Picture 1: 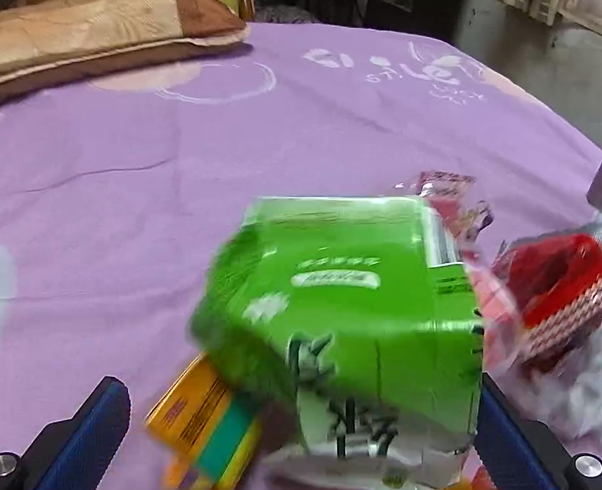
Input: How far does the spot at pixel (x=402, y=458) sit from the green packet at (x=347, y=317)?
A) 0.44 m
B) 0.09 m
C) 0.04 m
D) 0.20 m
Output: C)
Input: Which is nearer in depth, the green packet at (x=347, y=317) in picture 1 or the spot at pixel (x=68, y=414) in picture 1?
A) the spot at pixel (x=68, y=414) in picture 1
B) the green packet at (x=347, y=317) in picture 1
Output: B)
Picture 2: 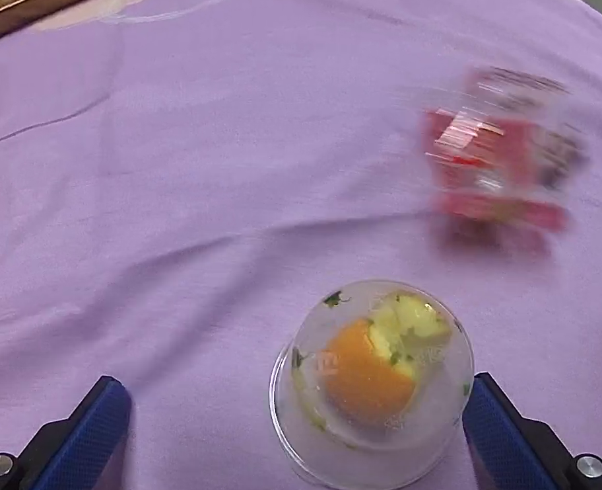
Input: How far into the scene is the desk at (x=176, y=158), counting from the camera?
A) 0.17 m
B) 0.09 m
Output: A)
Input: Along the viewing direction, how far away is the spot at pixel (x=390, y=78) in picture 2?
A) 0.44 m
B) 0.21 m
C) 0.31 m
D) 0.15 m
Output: B)
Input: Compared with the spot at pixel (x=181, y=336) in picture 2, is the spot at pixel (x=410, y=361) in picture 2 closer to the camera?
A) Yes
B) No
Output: A)
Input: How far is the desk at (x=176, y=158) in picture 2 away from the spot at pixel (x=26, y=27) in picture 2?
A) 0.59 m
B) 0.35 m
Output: B)
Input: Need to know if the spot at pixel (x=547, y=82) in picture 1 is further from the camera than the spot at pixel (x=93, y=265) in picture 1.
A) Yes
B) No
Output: A)
